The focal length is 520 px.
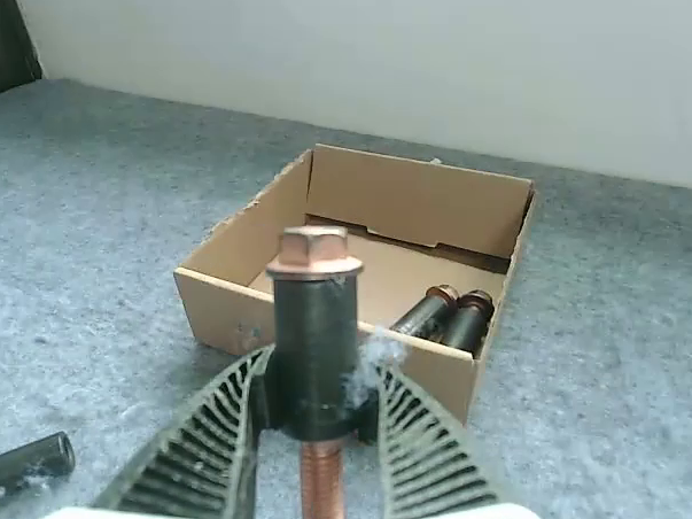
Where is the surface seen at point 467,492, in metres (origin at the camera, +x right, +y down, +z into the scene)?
(0.019, 0.037, 0.082)

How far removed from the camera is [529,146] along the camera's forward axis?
44.0 cm

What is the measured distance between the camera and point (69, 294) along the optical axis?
1.078 feet

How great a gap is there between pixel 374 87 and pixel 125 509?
0.45 m

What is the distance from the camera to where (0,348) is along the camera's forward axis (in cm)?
29.3

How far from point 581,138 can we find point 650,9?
10.0cm

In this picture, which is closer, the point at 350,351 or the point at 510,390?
the point at 350,351

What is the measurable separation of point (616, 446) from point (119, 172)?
1.400 feet

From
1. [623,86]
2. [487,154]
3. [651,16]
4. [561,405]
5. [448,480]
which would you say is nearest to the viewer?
[448,480]

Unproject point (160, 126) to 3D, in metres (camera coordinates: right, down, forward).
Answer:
(-0.193, -0.138, 0.542)

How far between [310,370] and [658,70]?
1.246 ft

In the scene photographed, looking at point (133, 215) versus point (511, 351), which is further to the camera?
point (133, 215)

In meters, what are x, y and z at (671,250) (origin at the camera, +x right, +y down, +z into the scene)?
(0.212, -0.006, 0.336)

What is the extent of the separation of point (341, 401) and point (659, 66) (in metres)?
0.38

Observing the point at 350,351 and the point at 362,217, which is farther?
the point at 362,217

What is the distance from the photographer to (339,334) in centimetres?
10.8

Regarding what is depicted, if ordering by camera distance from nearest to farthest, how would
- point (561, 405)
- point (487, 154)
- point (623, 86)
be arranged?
point (561, 405)
point (623, 86)
point (487, 154)

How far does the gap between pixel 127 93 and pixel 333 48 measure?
297 millimetres

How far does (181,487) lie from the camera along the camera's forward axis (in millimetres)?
83

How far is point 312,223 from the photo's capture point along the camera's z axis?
1.229 feet

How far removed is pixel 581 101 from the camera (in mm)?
402

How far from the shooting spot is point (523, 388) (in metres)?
0.25

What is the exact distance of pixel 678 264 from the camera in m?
0.33
